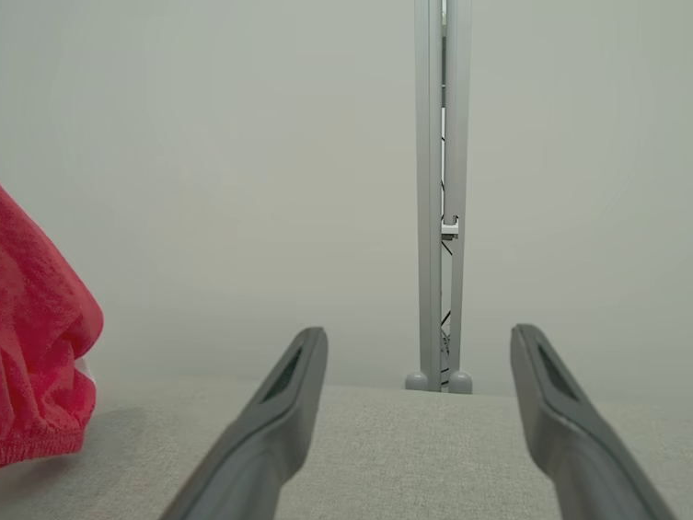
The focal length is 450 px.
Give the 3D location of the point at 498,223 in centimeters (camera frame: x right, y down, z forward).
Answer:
(22.5, -5.5, 65.7)

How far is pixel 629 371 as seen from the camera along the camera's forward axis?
64.2 centimetres

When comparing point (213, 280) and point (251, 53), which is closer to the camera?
point (251, 53)

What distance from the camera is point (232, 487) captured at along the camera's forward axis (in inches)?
2.62

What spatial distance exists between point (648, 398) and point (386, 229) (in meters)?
0.495

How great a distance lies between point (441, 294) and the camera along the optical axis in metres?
0.713

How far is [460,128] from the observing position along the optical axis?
64.3 cm

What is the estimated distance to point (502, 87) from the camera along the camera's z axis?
24.19 inches

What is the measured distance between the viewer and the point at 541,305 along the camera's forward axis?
66.4 cm

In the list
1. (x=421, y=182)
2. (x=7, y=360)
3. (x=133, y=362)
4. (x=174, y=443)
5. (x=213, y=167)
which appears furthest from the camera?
(x=133, y=362)

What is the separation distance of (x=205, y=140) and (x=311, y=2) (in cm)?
25.4

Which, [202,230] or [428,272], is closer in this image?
[428,272]

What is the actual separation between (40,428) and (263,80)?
1.755 ft

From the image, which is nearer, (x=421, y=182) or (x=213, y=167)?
(x=421, y=182)

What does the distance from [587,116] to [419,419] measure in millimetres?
467

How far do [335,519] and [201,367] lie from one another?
0.630 meters

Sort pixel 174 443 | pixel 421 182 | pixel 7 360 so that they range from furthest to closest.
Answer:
1. pixel 421 182
2. pixel 174 443
3. pixel 7 360

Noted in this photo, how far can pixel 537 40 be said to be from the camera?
0.588m

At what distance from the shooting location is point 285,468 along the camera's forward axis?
3.13 inches

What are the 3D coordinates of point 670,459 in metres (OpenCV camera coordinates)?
(0.254, 0.157, 0.310)

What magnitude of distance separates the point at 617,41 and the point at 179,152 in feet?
2.123

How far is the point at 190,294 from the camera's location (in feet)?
2.705

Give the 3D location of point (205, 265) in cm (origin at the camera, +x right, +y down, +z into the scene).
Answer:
(-23.3, 1.2, 80.2)
